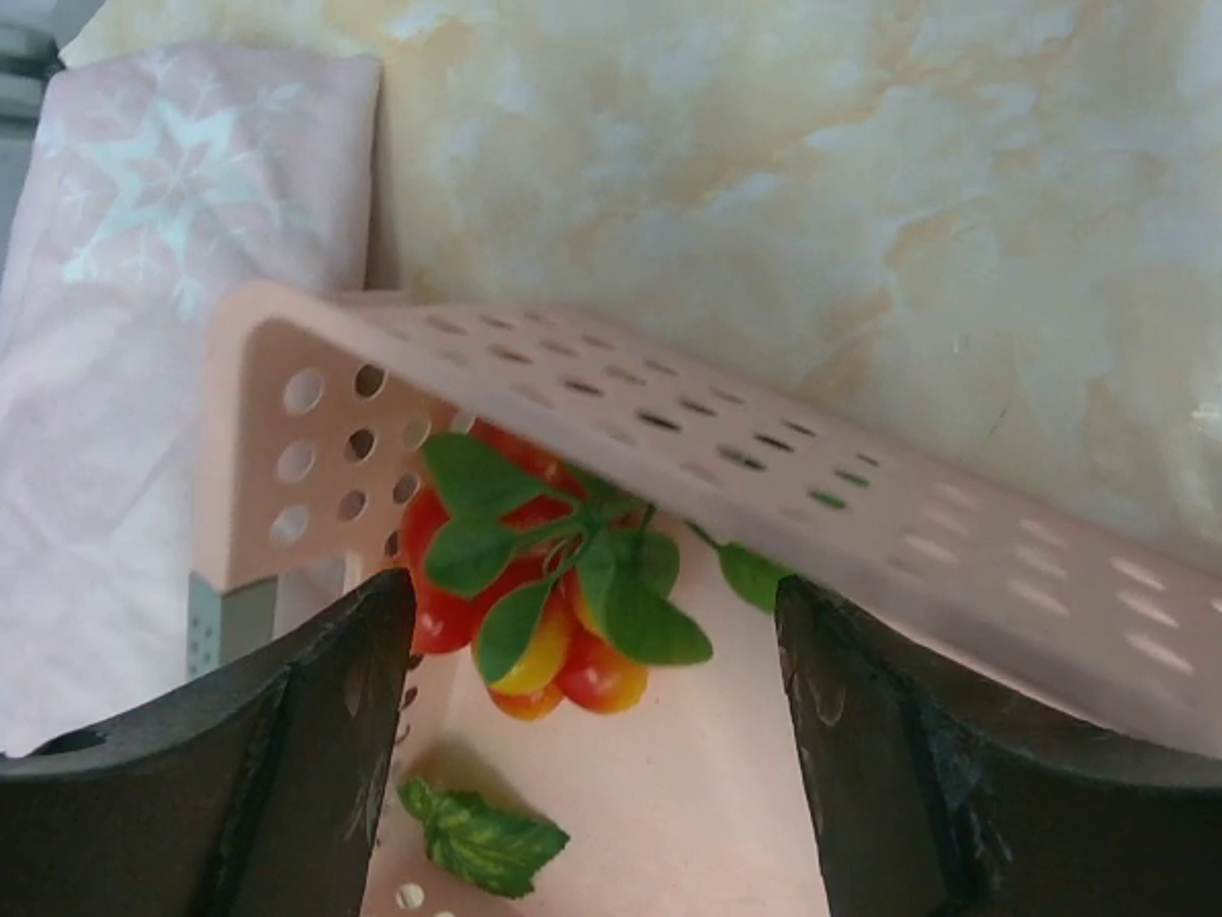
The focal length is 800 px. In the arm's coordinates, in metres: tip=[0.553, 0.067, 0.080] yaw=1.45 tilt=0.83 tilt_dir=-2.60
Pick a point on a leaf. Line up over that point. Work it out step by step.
Leaf: pixel (492, 848)
Going straight down, the gripper lands at: (697, 539)
Gap right in the image ≈ -0.064 m
Gap up in the image ≈ -0.109 m
Image right, in the arm's axes = (cos(yaw), sin(yaw)) = (cos(1.45), sin(1.45)) = (0.121, 0.993)
Image up, in the arm's axes = (-sin(yaw), cos(yaw)) = (-0.993, 0.121)
Move = gap right × image right + gap up × image up = -0.064 × (0.121, 0.993) + (-0.109) × (-0.993, 0.121) = (0.100, -0.077) m
New position = tip + move = (0.553, 0.067) + (0.100, -0.077) = (0.653, -0.010) m
Distance to move = √(0.100² + (-0.077)²) = 0.126 m
Lined up to begin with (within 0.02 m)? 0.126 ≥ 0.02, so no
